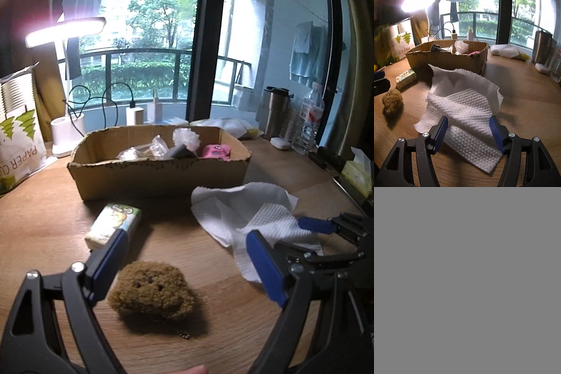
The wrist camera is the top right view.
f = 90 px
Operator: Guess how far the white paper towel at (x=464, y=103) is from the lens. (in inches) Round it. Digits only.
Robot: 6
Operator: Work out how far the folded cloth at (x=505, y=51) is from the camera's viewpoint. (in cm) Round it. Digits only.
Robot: 31
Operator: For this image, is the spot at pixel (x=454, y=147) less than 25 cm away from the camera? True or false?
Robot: true
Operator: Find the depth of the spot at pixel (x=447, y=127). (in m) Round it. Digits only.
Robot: 0.12
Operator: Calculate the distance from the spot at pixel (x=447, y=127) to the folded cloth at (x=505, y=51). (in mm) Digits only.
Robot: 352
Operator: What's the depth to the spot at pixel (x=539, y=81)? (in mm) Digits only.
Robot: 213
